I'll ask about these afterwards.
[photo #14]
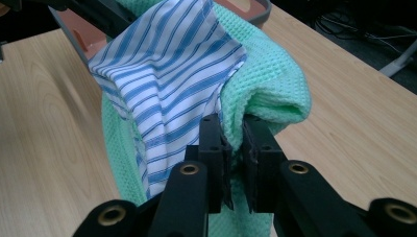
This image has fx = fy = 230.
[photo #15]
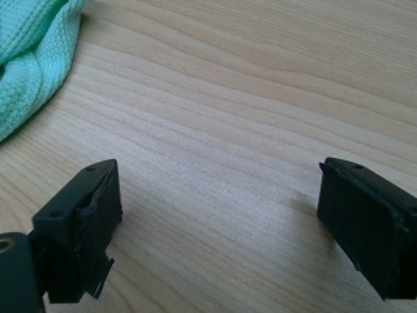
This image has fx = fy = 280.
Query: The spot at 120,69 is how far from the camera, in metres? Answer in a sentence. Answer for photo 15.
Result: The camera is 0.139 meters from the spot at 120,69.
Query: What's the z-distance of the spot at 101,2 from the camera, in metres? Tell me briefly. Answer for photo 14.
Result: Roughly 0.126 meters.
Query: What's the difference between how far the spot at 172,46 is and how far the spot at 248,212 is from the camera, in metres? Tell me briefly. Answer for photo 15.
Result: By about 0.044 meters.
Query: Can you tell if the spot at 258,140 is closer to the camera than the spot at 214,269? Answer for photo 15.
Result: No.
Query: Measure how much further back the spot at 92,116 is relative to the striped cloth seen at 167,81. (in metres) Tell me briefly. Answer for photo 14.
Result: Around 0.181 meters, I think.
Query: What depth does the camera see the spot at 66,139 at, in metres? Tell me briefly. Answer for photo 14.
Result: 0.284 meters or so.
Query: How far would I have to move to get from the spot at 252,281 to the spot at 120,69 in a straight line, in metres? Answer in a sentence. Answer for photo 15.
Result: It comes to 0.112 meters.
